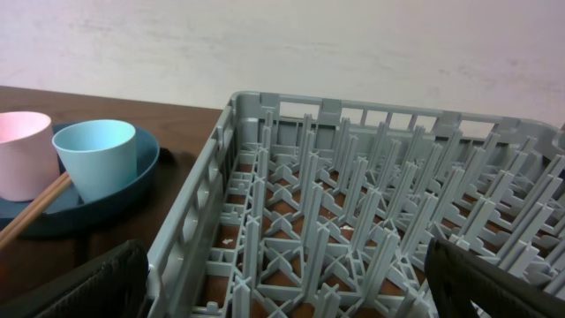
Question: Sorting the image centre and the pink cup at pixel x=28, y=154 by x descending, which comes first, the centre or the object?
Answer: the centre

Question: Suppose the arm on whichever side of the frame is closer handles the blue cup at pixel x=94, y=142. Is that the left-side arm?
Answer: yes

Question: With the gripper at the image centre, which of its sides is more likely to bump the blue plate at pixel x=69, y=215, right or left?
Answer: left

Question: Which side of the image, right or left, is farther from the blue plate at pixel x=69, y=215?
Answer: right

